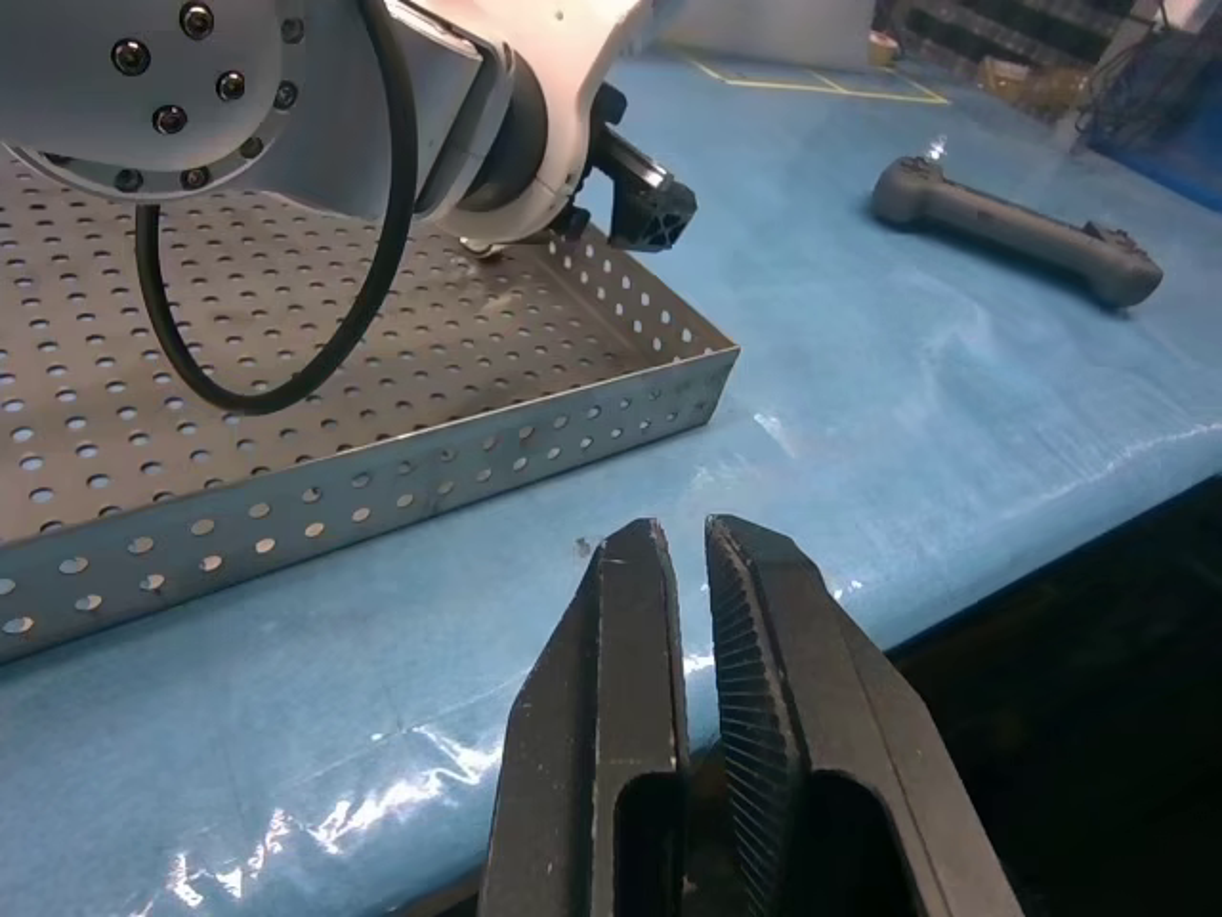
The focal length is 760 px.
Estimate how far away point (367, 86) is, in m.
0.171
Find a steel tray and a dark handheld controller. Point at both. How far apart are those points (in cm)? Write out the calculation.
Steel tray: at (503, 373), depth ≈ 32.8 cm
Dark handheld controller: at (913, 195), depth ≈ 56.7 cm
Gap across the image ≈ 32.2 cm
Depth gap = 56.7 - 32.8 = 23.9 cm
Total distance = sqrt(gap across the image^2 + depth gap^2) = sqrt(32.2^2 + 23.9^2) = 40.1 cm
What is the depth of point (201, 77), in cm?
13.9
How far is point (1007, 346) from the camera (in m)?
0.477
